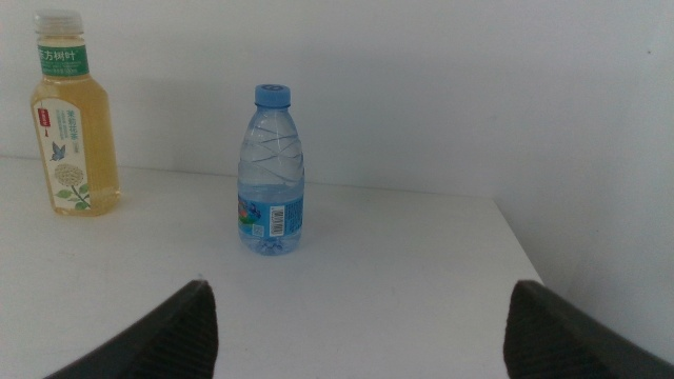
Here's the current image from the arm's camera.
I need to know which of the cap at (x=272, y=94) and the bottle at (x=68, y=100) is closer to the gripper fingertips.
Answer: cap
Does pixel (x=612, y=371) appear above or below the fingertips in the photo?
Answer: below
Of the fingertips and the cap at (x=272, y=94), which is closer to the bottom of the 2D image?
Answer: the fingertips
